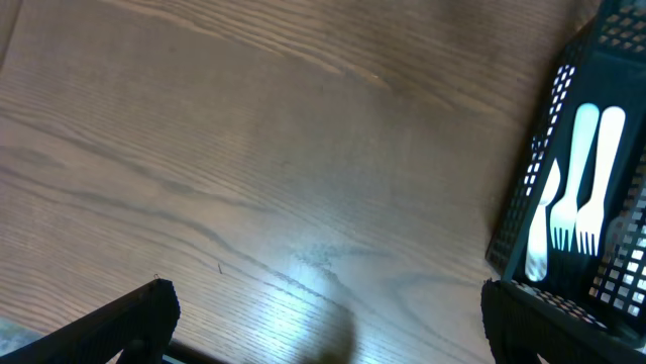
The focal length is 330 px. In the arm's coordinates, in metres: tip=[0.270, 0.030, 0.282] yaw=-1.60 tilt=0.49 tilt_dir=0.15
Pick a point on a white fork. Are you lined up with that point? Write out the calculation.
White fork: at (613, 116)
Where the gripper would land: (348, 218)
Gap right in the image: about 0.284 m
Gap up in the image: about 0.114 m
Image right, in the arm's axes = (cos(yaw), sin(yaw)) = (cos(-1.60), sin(-1.60)) = (-0.029, -1.000)
Image up, in the arm's axes = (-sin(yaw), cos(yaw)) = (1.000, -0.029)
Move = gap right * image right + gap up * image up = 0.284 * (-0.029, -1.000) + 0.114 * (1.000, -0.029) = (0.106, -0.287) m
Goal = tip + move = (0.270, 0.030) + (0.106, -0.287) = (0.376, -0.257) m
Distance to move = sqrt(0.106^2 + (-0.287)^2) = 0.306 m
Lined up (within 0.02 m)? 0.306 >= 0.02, so no
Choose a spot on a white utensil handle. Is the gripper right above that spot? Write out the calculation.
White utensil handle: at (586, 119)
Where the gripper would land: (348, 218)
Gap right in the image: about 0.257 m
Gap up in the image: about 0.112 m
Image right, in the arm's axes = (cos(yaw), sin(yaw)) = (cos(-1.60), sin(-1.60)) = (-0.029, -1.000)
Image up, in the arm's axes = (-sin(yaw), cos(yaw)) = (1.000, -0.029)
Move = gap right * image right + gap up * image up = 0.257 * (-0.029, -1.000) + 0.112 * (1.000, -0.029) = (0.105, -0.260) m
Goal = tip + move = (0.270, 0.030) + (0.105, -0.260) = (0.375, -0.230) m
Distance to move = sqrt(0.105^2 + (-0.260)^2) = 0.280 m
Lined up (within 0.02 m)? 0.280 >= 0.02, so no
